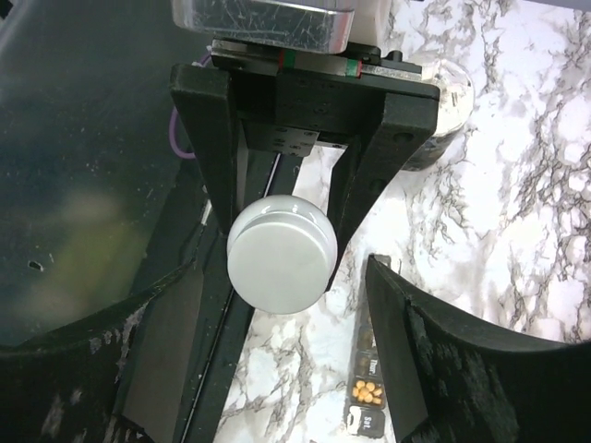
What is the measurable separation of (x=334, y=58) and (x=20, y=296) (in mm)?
518

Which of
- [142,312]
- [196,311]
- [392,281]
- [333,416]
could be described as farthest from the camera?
[333,416]

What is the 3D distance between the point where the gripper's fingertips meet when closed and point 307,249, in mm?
19

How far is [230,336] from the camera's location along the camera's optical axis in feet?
1.45

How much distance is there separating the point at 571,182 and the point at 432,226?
19.8 cm

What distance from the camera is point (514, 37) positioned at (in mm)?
542

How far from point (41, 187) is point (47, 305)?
0.17 m

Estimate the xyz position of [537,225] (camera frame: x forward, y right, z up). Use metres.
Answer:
(0.460, 0.308, -0.003)

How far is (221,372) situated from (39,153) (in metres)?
0.41

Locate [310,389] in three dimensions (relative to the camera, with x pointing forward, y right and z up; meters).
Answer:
(0.418, 0.015, -0.193)

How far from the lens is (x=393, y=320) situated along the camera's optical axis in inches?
4.26

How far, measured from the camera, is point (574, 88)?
514mm

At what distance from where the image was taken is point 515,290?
0.44 m

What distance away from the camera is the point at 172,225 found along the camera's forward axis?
478 millimetres

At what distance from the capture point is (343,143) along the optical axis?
211 mm

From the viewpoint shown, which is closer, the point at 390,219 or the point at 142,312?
the point at 142,312

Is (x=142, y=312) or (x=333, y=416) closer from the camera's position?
(x=142, y=312)

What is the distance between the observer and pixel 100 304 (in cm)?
45.3

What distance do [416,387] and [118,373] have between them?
0.232 ft

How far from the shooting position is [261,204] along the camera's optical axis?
16.1cm

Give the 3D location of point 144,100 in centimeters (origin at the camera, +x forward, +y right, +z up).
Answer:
(53.4, -22.8, 18.3)

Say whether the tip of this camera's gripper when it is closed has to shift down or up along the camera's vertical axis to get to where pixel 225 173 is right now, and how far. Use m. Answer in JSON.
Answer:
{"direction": "up", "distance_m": 0.042}

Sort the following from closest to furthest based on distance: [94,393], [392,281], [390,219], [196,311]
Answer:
1. [94,393]
2. [392,281]
3. [196,311]
4. [390,219]

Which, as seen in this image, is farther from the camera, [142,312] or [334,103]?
[334,103]

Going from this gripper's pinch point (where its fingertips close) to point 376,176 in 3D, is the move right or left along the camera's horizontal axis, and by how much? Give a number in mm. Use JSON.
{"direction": "right", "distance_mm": 41}

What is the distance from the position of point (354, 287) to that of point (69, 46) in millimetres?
576

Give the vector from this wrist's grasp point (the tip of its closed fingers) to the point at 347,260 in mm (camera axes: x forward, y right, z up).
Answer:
(309, 69, -27)
